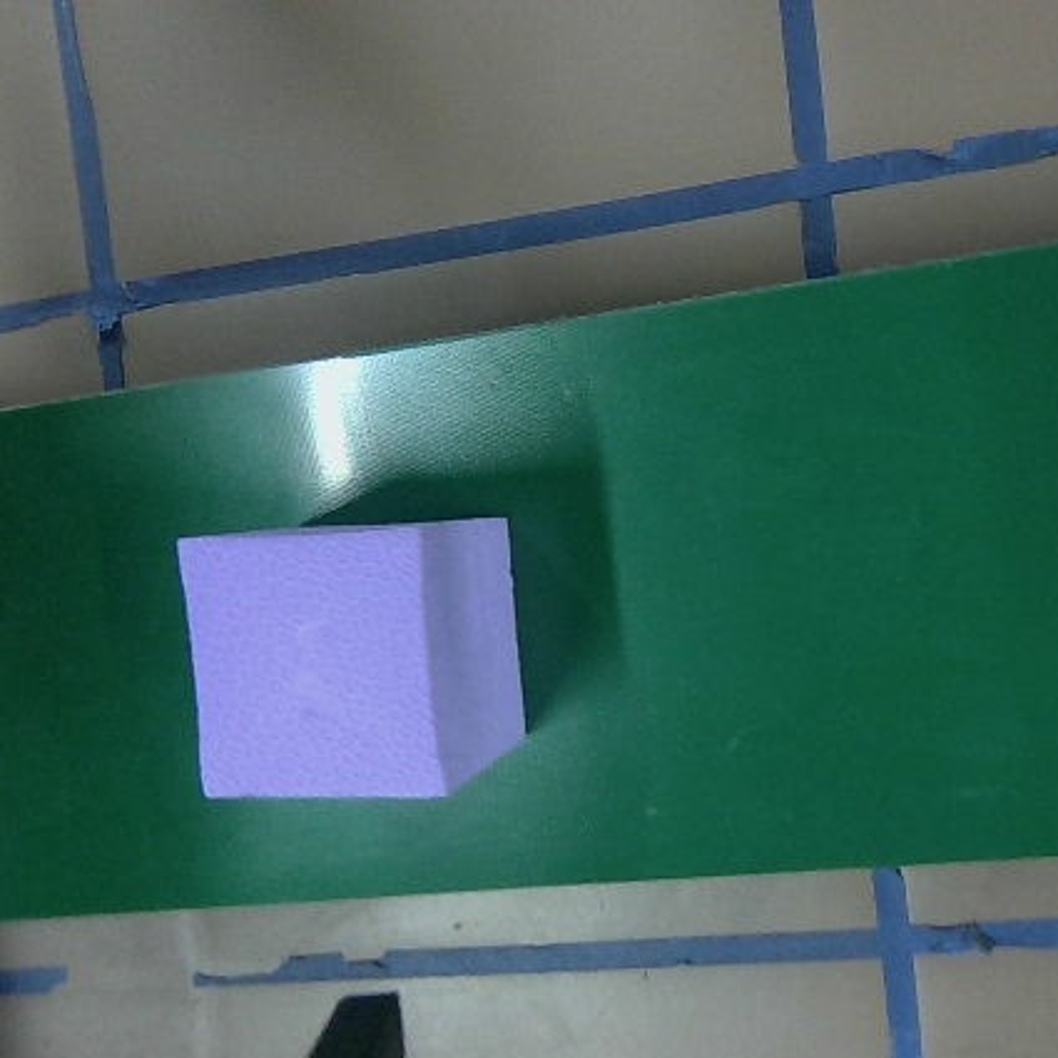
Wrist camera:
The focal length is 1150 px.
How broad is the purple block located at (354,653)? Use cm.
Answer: 8
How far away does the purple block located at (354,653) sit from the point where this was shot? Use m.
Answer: 0.25
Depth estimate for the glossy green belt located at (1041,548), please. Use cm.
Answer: 28
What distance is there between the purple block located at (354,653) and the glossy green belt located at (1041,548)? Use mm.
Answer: 166
